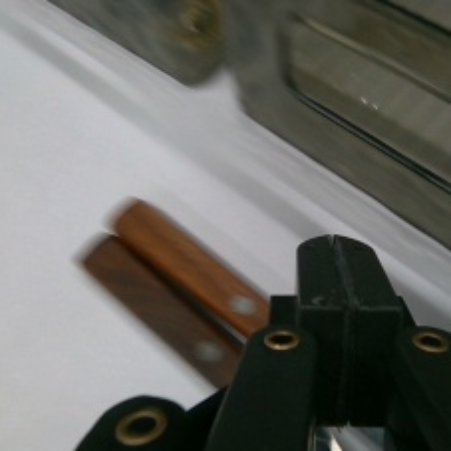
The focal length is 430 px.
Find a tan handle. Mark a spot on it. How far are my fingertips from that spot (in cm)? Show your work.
Where the fingertips would meet: pixel (321, 263), depth ≈ 11.2 cm
Tan handle: pixel (157, 241), depth ≈ 14.9 cm
Forward = object depth − fingertip depth = 14.9 − 11.2 = 3.7 cm
Right of the fingertips ≈ -5.4 cm
Down from the fingertips ≈ -0.5 cm
Total distance = √(forward² + right² + down²) = √(3.7² + (-5.4)² + (-0.5)²) = 6.6 cm
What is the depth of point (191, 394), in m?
0.14
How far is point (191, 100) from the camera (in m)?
0.19
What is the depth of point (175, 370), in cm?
13.9
